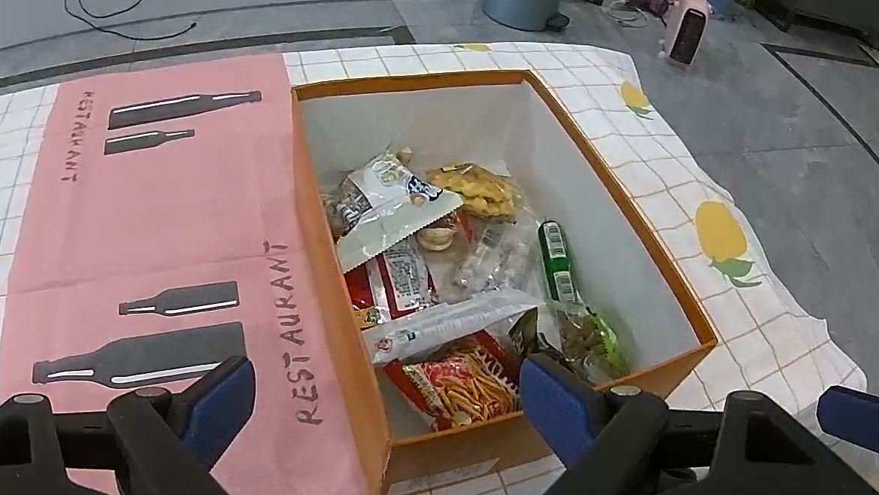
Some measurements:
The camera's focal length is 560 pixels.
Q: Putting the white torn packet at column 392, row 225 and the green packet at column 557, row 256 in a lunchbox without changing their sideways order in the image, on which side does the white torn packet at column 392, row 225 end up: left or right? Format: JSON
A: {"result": "left"}
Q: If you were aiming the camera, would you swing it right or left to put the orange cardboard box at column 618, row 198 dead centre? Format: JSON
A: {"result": "right"}
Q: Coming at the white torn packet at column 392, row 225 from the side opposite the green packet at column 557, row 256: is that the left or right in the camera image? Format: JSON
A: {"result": "left"}
